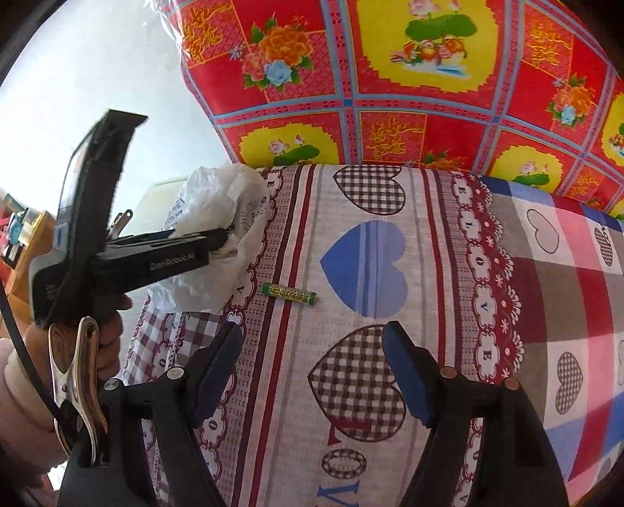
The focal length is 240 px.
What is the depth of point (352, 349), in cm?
17.4
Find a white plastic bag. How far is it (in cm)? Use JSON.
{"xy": [233, 194], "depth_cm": 21.4}
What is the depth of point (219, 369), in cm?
8.4
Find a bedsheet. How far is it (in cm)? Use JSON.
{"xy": [501, 277], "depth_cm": 16.9}
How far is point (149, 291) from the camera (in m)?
0.19
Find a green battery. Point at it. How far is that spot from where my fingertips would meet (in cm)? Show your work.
Where the fingertips would meet: at (314, 328), depth ≈ 12.9 cm
Green battery: at (269, 289), depth ≈ 20.1 cm
Ahead = object depth - fingertip depth = 20.1 - 12.9 = 7.2 cm
Right of the fingertips ≈ -3.8 cm
Down from the fingertips ≈ -1.3 cm
Straight-line distance = sqrt(ahead^2 + right^2 + down^2) = sqrt(7.2^2 + (-3.8)^2 + (-1.3)^2) = 8.2 cm
